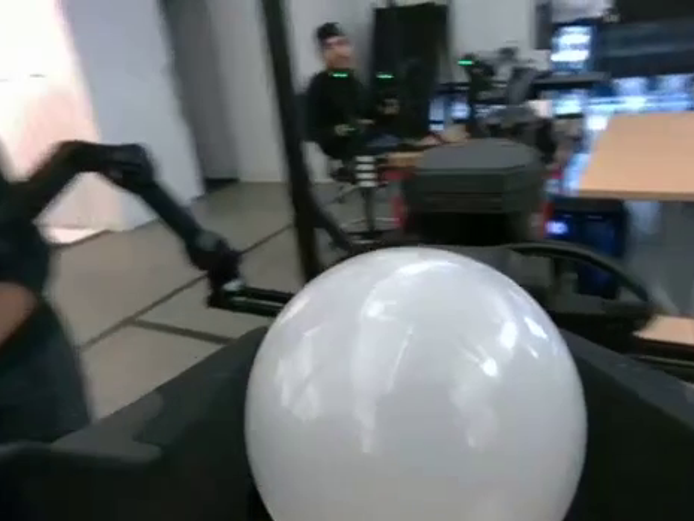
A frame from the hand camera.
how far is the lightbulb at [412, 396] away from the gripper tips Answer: The distance from the fingertips to the lightbulb at [412, 396] is 38 millimeters.
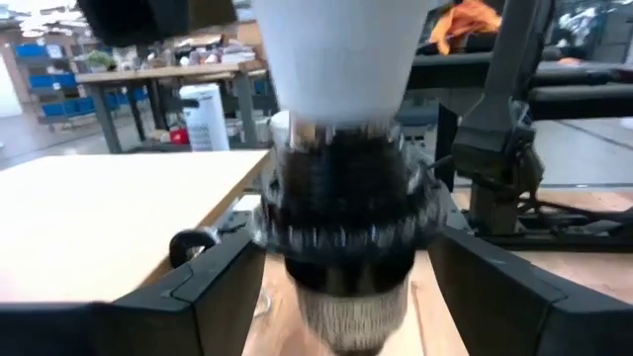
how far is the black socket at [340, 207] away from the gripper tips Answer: The distance from the fingertips to the black socket at [340, 207] is 32 millimeters.
